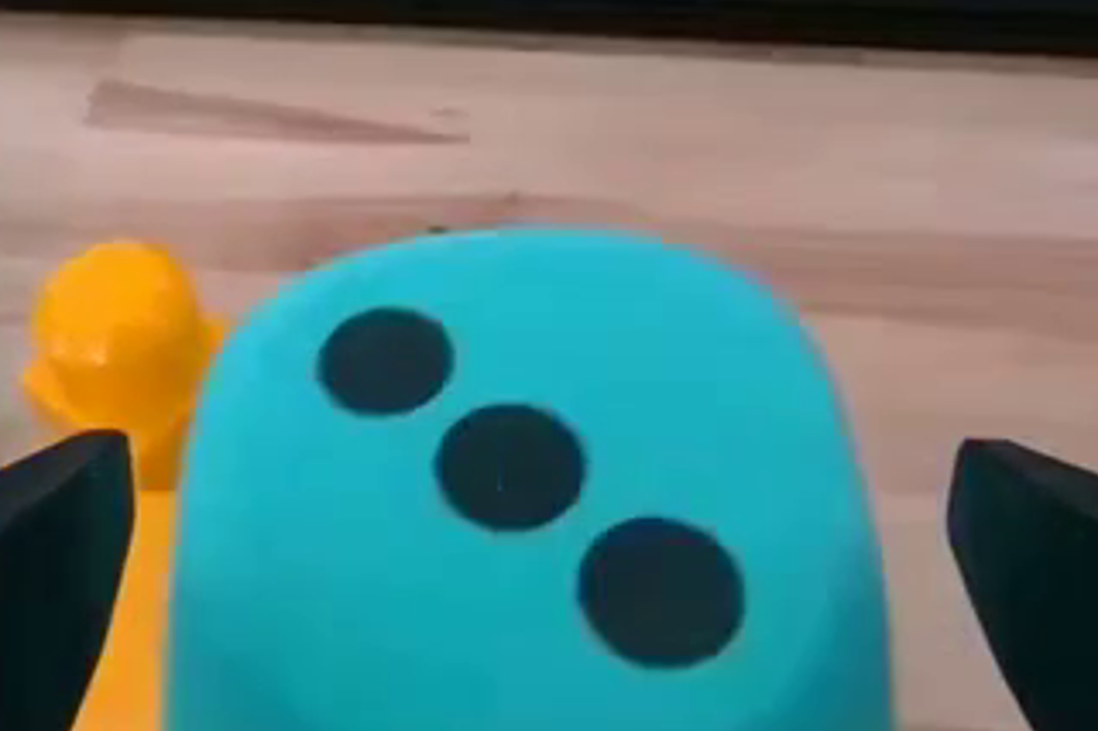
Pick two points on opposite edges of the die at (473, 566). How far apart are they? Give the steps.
True span ≈ 7.0 cm
Edges: (176, 566), (880, 566)
Apparent span = 880 - 176 = 704 px
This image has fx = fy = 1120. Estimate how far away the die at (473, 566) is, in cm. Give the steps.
Depth = focal length × true span / apparent span = 1120 × 7.0 / 704 = 11.1 cm
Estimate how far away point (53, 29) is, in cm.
33.1
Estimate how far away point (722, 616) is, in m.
0.105
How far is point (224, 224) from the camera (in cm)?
27.2
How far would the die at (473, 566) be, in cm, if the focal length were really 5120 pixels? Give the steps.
Depth = focal length × true span / apparent span = 5120 × 7.0 / 704 = 50.9 cm
